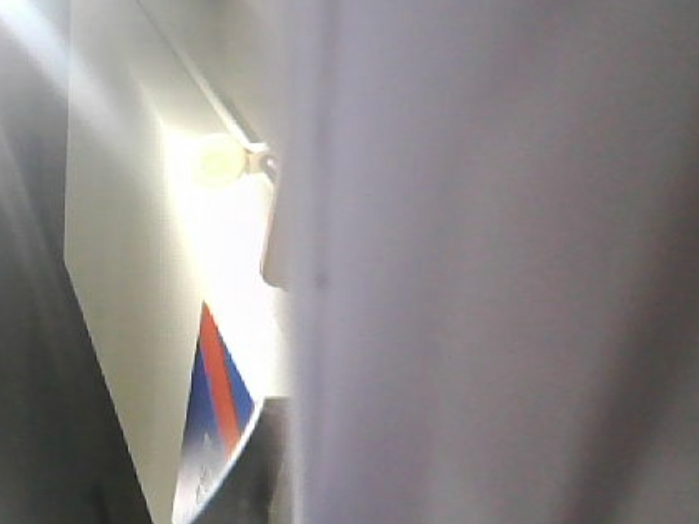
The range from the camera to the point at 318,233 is 6 centimeters.
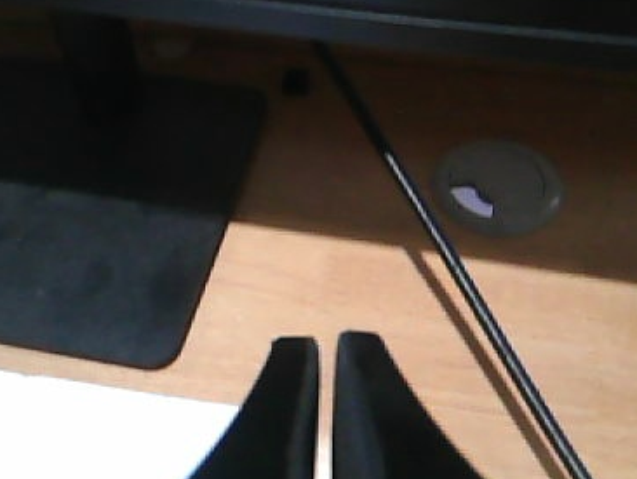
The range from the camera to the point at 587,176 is 45 centimeters.
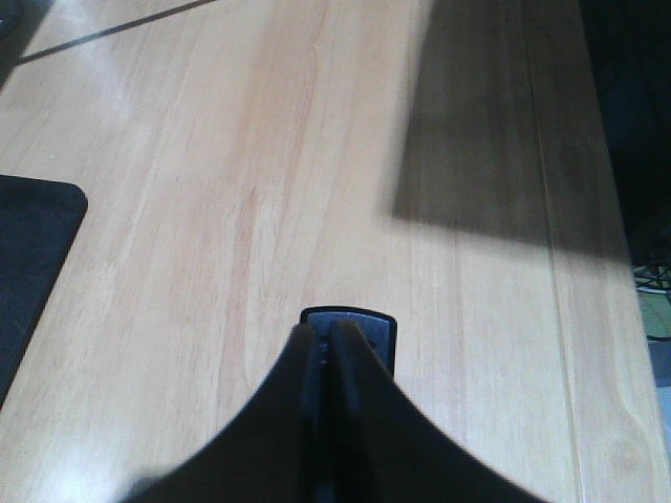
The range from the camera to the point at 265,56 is 35 centimeters.
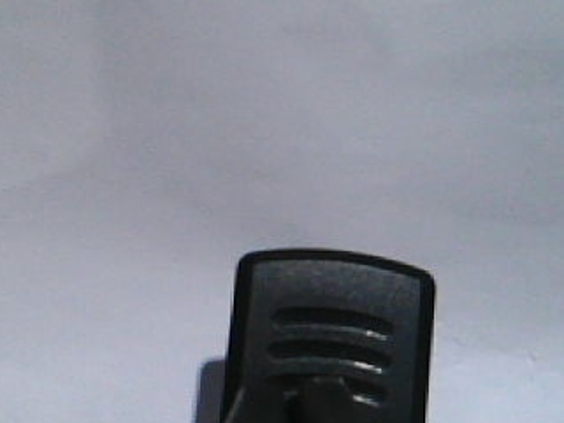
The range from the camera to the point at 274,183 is 24 centimeters.
